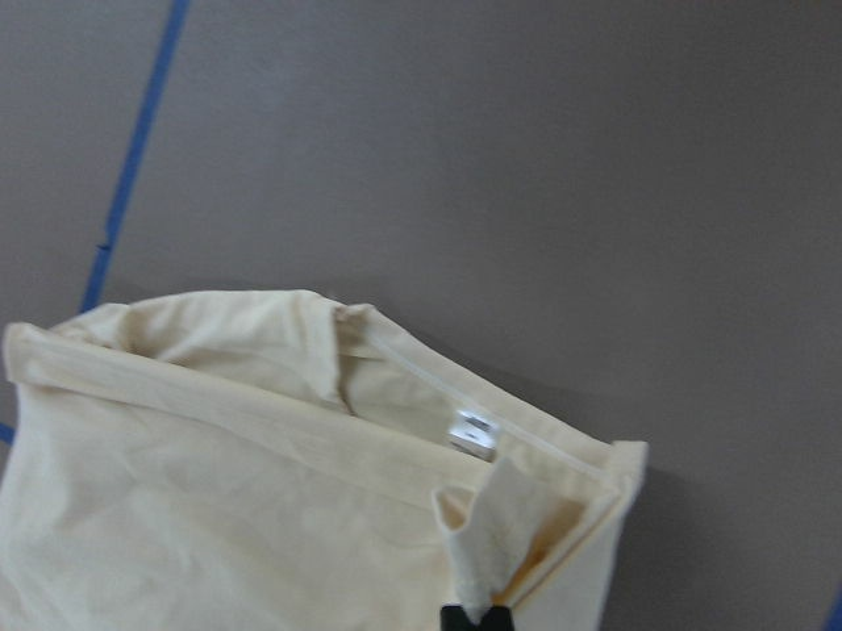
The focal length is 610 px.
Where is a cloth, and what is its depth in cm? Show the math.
Location: (232, 460)
Edge pixels: (9, 460), (643, 460)
Size in pixels = 643 − 9 = 634 px
True size ≈ 30.2 cm
Distance = focal length × true size ÷ size in pixels = 610 × 30.2 ÷ 634 = 29.1 cm
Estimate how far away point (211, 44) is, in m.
0.32
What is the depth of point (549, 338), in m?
0.28
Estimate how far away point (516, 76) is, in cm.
28.8
